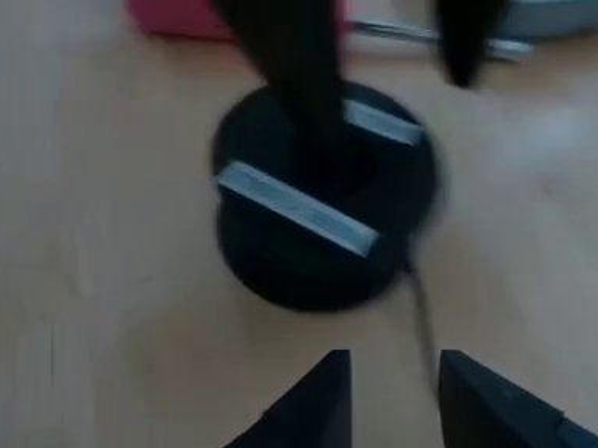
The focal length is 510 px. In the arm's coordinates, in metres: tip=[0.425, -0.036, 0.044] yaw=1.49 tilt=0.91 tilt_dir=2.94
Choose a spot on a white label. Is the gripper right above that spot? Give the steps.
White label: at (241, 178)
Spot straight below the gripper: (358, 423)
Error right in the picture ≈ -0.039 m
Error up in the picture ≈ 0.055 m
Picture right, in the arm's axes = (cos(yaw), sin(yaw)) = (cos(1.49), sin(1.49)) = (0.081, 0.997)
Picture up, in the arm's axes = (-sin(yaw), cos(yaw)) = (-0.997, 0.081)
Move = error right * picture right + error up * picture up = -0.039 * (0.081, 0.997) + 0.055 * (-0.997, 0.081) = (-0.058, -0.034) m
New position = tip + move = (0.425, -0.036) + (-0.058, -0.034) = (0.367, -0.070) m
Distance to move = sqrt((-0.058)^2 + (-0.034)^2) = 0.067 m
Lined up (within 0.02 m)? 0.067 >= 0.02, so no
